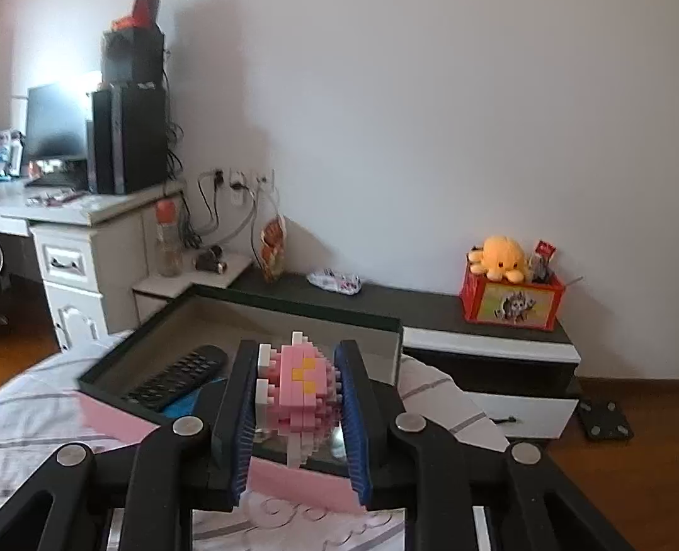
Which one is more distant from the lens: the spot at pixel <149, 417> or the black remote at <177, 375>? Reply in plain English. Answer: Given the spot at pixel <149, 417> and the black remote at <177, 375>, the farther one from the lens is the black remote at <177, 375>.
At what distance from the camera does the desk at <63, 215> appear in inches? Round it. Reply in plain English. Answer: The distance from the camera to the desk at <63, 215> is 37 in.
need distance the desk at <63, 215> to the black remote at <177, 375>
Use inches. Round it. Reply in plain English. Answer: Taking depth into account, the desk at <63, 215> and the black remote at <177, 375> are 35 in apart.
Estimate how far from the lens the spot at pixel <562, 68> is. Use inches. Round it. Reply in plain English. Answer: The spot at pixel <562, 68> is at a depth of 41 in.
